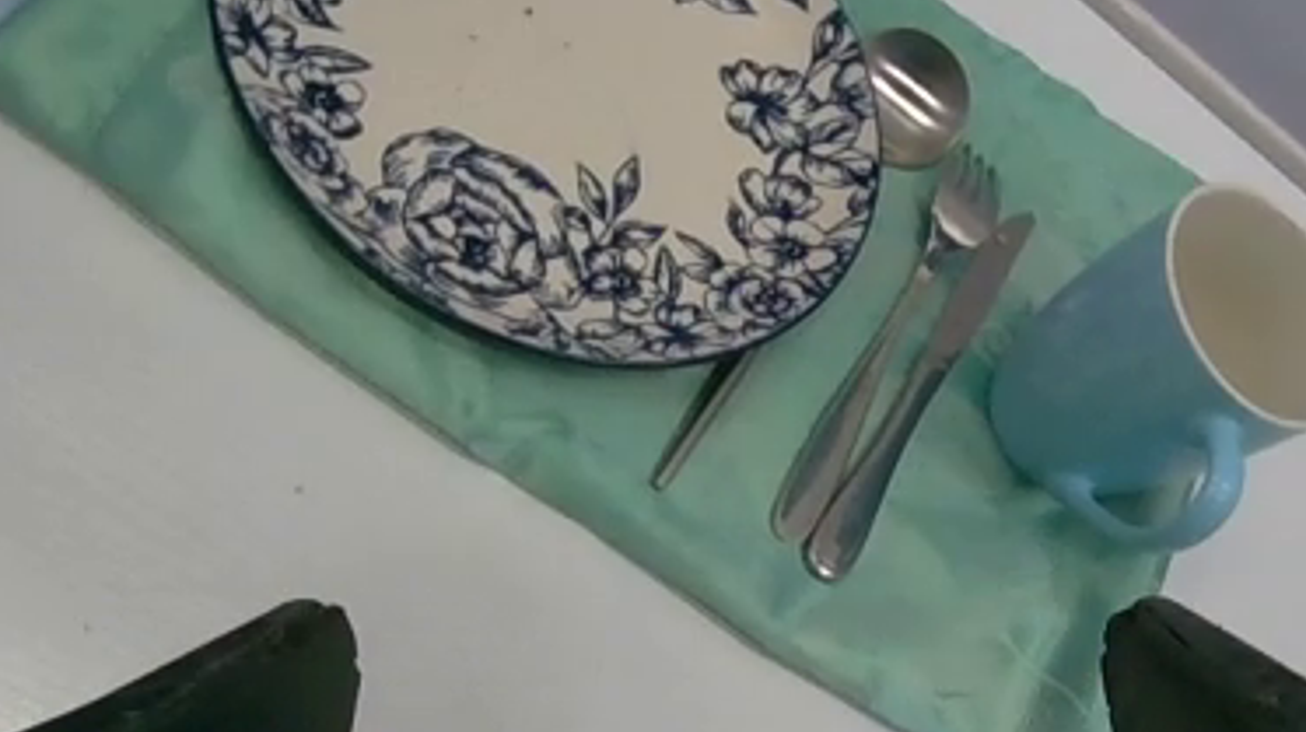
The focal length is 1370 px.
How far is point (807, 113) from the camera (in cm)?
47.1
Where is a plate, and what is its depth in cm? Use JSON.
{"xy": [537, 50], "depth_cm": 42.9}
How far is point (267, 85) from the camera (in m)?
0.369
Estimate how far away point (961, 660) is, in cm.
43.8
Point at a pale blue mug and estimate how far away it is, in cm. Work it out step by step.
Location: (1150, 390)
Edges: (1082, 273), (1263, 449)
Size in the image = √((1263 − 1082)² + (449 − 273)²) = 252 px
True size ≈ 7.9 cm
Depth = focal length × true size ÷ size in the image = 1370 × 7.9 ÷ 252 = 42.9 cm
